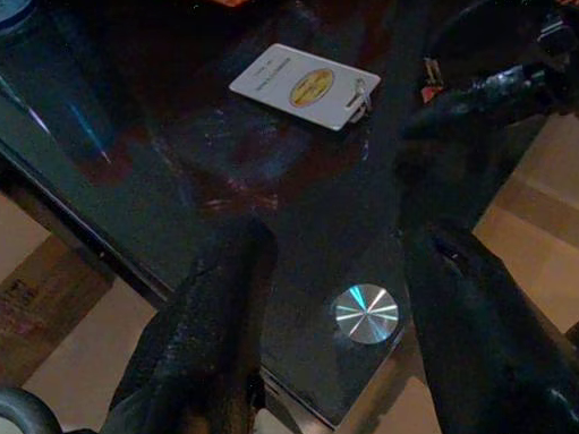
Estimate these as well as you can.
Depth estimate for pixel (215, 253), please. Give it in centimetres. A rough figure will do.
8 cm

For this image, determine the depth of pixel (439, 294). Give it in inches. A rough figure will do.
3 in

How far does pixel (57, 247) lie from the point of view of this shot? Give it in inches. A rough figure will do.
29 in

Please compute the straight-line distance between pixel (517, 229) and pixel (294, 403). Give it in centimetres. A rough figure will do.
82 cm

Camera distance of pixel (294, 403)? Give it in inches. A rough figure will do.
8 in

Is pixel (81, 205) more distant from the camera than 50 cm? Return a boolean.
false

